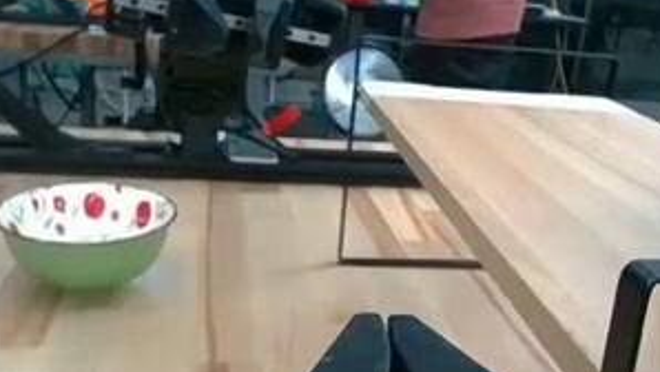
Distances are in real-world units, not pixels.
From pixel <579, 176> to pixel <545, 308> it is 16.3 centimeters.
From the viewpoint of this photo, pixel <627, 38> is 377.9 centimeters away.
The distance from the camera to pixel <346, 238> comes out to 63.4 centimeters.
